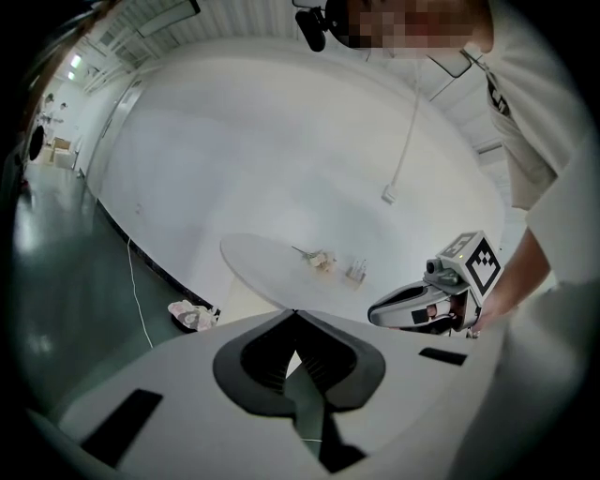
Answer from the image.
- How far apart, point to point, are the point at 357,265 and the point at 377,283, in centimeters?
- 24.8 centimeters
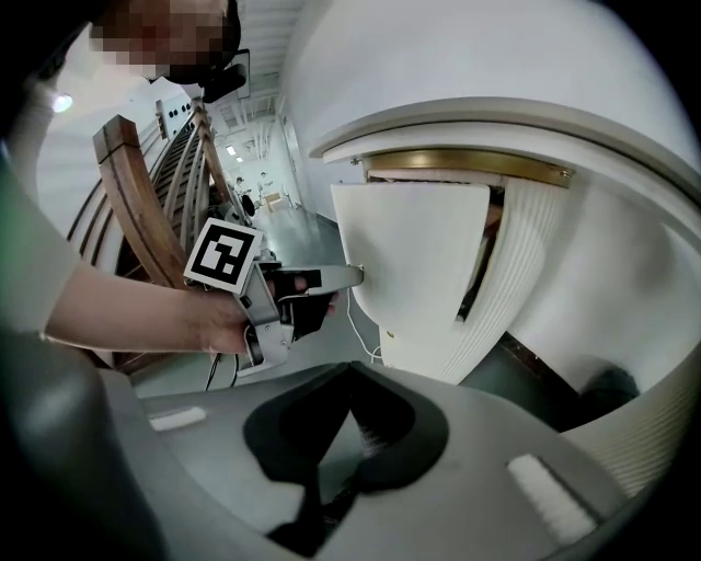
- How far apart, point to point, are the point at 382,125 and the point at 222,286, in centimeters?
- 18.8 centimeters
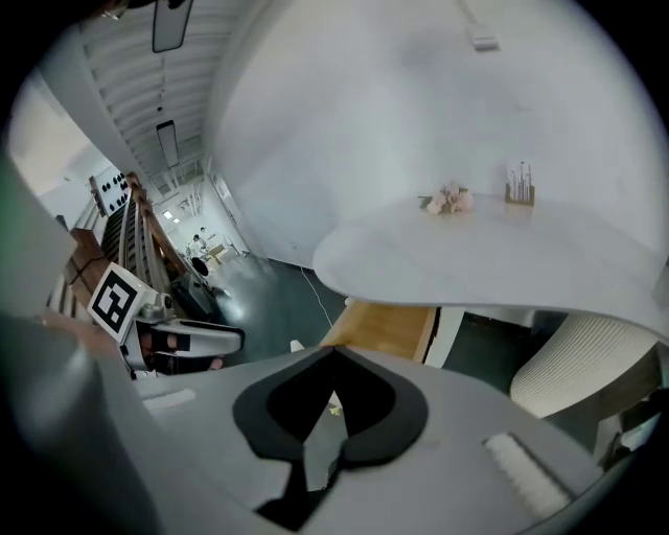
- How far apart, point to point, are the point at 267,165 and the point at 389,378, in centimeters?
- 163.0 centimeters
